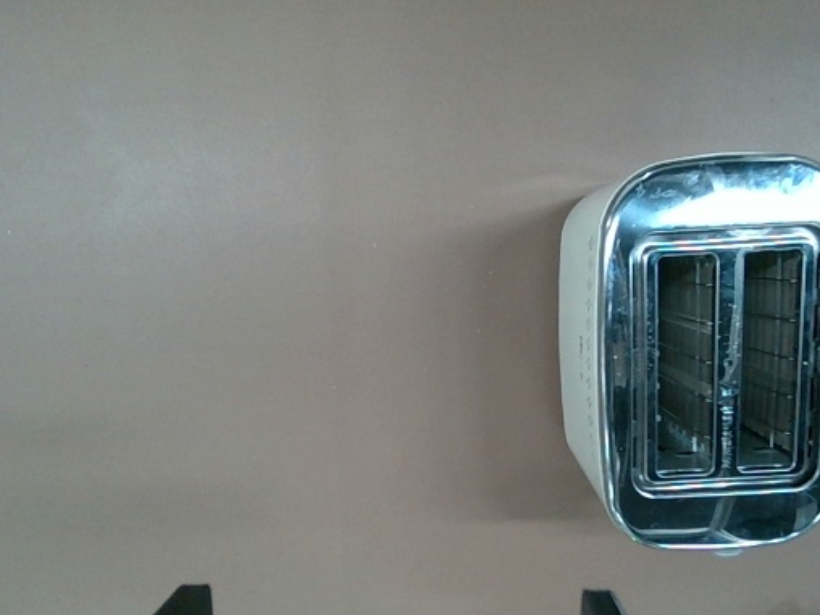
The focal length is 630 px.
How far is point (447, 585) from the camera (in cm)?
60.5
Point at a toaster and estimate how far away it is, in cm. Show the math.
Pixel: (706, 284)
Endpoints: (705, 157), (705, 548)
Apparent size = 548 − 157 = 391 px
Real size ≈ 24.6 cm
Distance from the camera = focal length × real size ÷ apparent size = 630 × 24.6 ÷ 391 = 39.6 cm
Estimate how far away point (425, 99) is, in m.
0.525
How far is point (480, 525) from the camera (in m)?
0.594
